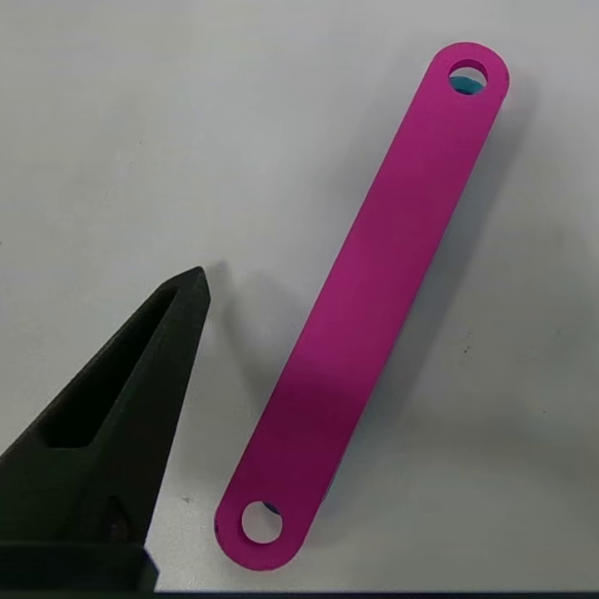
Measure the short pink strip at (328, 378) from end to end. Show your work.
Real span ≈ 13.2 cm
Edge pixels: (241, 566), (484, 47)
Span in the image = √((484 − 241)² + (566 − 47)²) = 573 px
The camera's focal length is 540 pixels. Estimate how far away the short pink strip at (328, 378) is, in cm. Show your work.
Distance from the camera = focal length × real span / span in the image = 540 × 13.2 / 573 = 12.4 cm
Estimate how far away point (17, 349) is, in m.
0.134
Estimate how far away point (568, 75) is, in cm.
14.4
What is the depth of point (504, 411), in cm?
13.0
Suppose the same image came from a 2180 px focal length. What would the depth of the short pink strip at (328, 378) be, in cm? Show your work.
Distance from the camera = focal length × real span / span in the image = 2180 × 13.2 / 573 = 50.2 cm
